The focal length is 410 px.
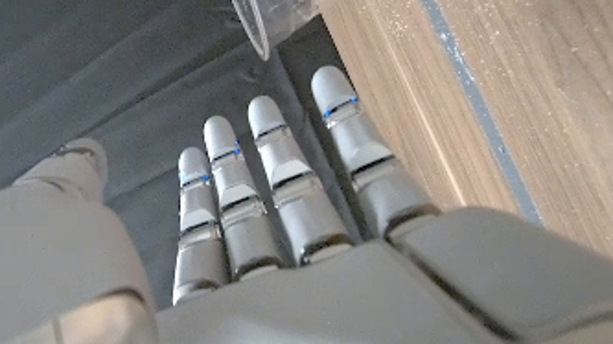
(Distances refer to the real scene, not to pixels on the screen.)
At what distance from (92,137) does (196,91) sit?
0.556 ft

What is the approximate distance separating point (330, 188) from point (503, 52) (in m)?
0.33

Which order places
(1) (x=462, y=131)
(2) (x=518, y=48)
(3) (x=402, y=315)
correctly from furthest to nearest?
(1) (x=462, y=131) > (2) (x=518, y=48) > (3) (x=402, y=315)

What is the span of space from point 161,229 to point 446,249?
1.771ft

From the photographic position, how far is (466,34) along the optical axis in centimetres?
29.8

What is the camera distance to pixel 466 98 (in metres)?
0.33

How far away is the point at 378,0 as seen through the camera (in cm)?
39.3

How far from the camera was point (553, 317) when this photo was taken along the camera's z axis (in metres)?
0.06

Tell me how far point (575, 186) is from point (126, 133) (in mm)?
494

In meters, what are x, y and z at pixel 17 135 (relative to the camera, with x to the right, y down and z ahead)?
(-0.445, -0.053, 0.544)

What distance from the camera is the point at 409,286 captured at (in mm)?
69

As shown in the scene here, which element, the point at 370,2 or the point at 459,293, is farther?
the point at 370,2

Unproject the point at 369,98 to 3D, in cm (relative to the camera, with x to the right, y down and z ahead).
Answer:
(6.9, -8.3, 54.6)

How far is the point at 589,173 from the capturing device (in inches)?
10.18

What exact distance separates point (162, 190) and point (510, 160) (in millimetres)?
412

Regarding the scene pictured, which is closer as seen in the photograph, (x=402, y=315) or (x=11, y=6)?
(x=402, y=315)

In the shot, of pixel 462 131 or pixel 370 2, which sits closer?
pixel 462 131

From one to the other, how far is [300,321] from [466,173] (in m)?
0.35

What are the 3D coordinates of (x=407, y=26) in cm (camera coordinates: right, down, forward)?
(7.5, -10.8, 36.7)

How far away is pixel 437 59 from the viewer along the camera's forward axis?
13.70 inches

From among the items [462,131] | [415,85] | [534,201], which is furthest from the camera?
[415,85]

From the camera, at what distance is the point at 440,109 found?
38.0 centimetres

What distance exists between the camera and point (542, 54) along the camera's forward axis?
0.25m
